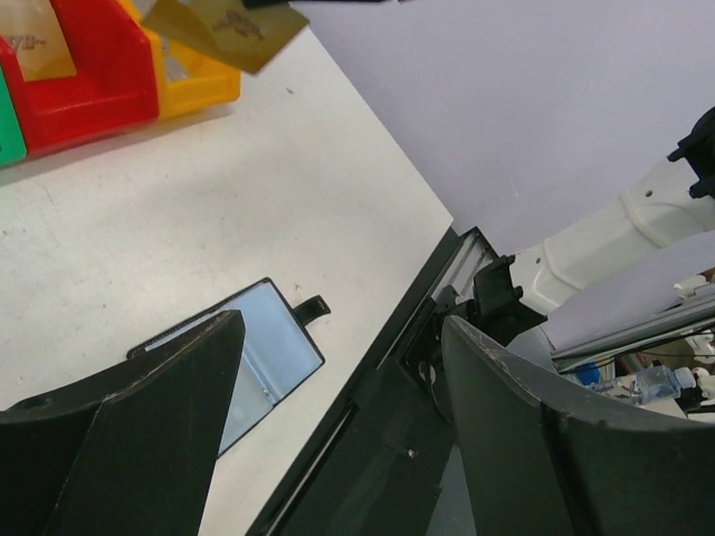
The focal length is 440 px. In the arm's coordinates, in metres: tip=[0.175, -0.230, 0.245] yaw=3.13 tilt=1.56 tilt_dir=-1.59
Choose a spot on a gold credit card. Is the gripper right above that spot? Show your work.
Gold credit card: pixel (241, 38)
Going straight down, the gripper lands at: (116, 460)
Error right in the picture ≈ -0.059 m, after correcting for the viewing angle (in raw pixels, the point is right of the landing spot)
Error up in the picture ≈ 0.172 m
Picture right, in the arm's axes = (cos(yaw), sin(yaw)) = (cos(3.13), sin(3.13)) = (-1.000, 0.012)
Picture up, in the arm's axes = (-sin(yaw), cos(yaw)) = (-0.012, -1.000)
Move = error right · picture right + error up · picture up = -0.059 · (-1.000, 0.012) + 0.172 · (-0.012, -1.000) = (0.057, -0.173) m
Goal = tip + move = (0.175, -0.230) + (0.057, -0.173) = (0.232, -0.403) m
Distance to move = √(0.057² + (-0.173)²) = 0.182 m
Lined up (within 0.02 m)? 0.182 ≥ 0.02, so no
